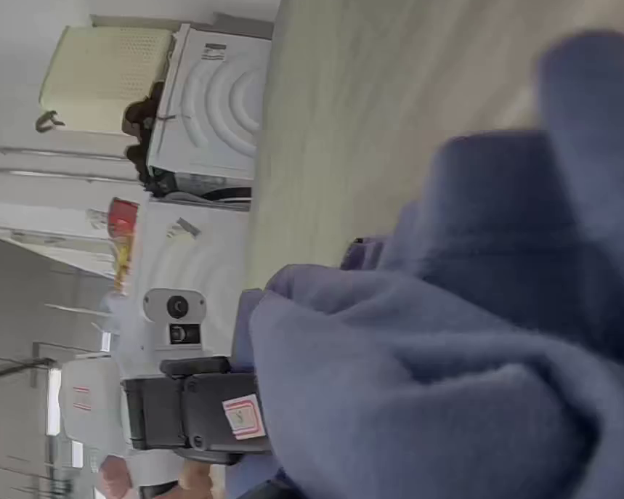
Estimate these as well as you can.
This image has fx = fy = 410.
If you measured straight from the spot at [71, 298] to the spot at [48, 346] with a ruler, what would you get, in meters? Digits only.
0.46
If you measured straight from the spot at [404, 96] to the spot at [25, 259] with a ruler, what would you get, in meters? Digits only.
3.83
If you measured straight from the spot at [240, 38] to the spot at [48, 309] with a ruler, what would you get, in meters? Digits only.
2.89
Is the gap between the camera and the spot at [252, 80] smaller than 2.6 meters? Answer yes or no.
yes
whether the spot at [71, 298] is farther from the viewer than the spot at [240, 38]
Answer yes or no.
yes
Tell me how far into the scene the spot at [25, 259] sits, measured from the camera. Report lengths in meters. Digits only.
3.05
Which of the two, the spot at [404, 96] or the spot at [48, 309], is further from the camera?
spot at [48, 309]
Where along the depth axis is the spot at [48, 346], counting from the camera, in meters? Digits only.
2.98
